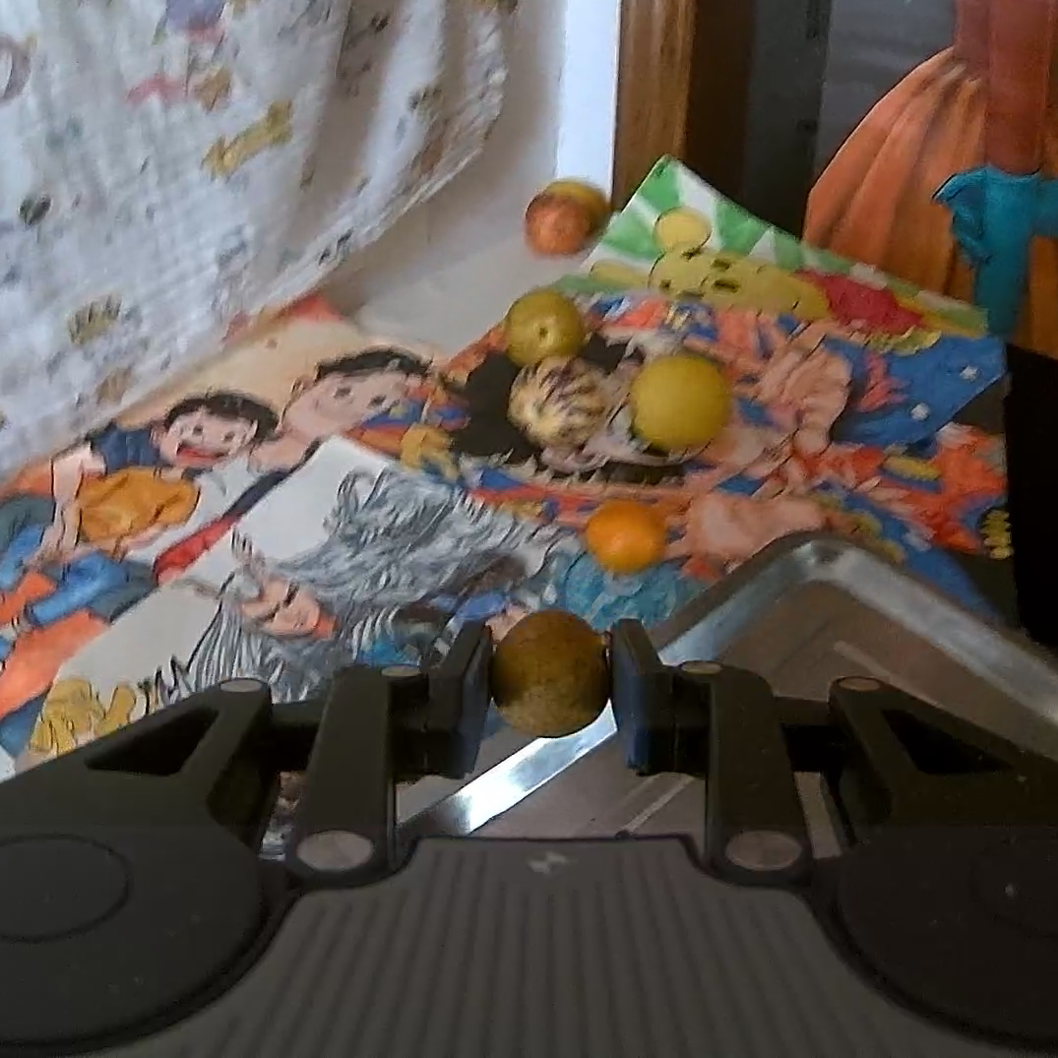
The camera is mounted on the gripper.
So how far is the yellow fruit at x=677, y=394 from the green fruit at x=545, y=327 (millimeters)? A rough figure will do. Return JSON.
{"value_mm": 110}
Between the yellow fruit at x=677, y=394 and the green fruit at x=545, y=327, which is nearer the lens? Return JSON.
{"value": "yellow fruit"}
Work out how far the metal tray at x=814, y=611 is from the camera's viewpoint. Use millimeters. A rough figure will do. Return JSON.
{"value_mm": 311}
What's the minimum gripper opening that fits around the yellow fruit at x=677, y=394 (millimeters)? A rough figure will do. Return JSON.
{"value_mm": 57}
